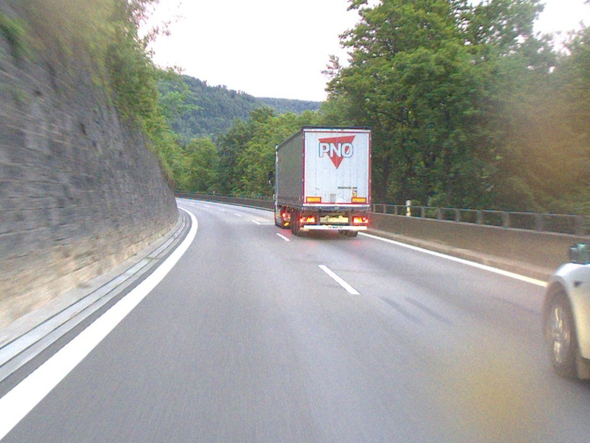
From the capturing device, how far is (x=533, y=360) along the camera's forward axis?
350 inches

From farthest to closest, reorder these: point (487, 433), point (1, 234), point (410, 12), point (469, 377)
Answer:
point (410, 12) > point (1, 234) > point (469, 377) > point (487, 433)

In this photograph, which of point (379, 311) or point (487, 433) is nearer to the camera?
point (487, 433)

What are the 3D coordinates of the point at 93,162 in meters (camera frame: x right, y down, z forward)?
(-4.28, -1.19, 19.18)

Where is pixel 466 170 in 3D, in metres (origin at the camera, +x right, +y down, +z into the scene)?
(8.87, -2.53, 47.46)

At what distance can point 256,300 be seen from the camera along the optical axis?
13.6 metres

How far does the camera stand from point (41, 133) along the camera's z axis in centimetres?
1442

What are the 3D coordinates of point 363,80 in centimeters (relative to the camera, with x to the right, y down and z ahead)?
(443, -875, 5930)

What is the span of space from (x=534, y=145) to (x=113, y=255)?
33972mm

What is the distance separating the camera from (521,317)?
12.0m

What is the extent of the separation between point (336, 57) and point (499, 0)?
15740 millimetres

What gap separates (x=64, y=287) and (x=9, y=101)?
272 centimetres

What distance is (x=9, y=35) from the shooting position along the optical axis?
1358 cm

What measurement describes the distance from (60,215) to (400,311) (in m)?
5.66

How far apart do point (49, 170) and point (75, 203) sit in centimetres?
169

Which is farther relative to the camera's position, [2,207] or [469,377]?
[2,207]

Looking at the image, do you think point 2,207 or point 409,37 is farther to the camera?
point 409,37

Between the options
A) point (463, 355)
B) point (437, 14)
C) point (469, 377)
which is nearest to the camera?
point (469, 377)

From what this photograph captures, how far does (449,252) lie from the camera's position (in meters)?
26.0

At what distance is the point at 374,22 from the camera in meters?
58.0

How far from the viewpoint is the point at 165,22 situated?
94.1 feet

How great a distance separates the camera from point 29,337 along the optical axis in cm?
973

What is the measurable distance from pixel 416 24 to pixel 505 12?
25.9 feet
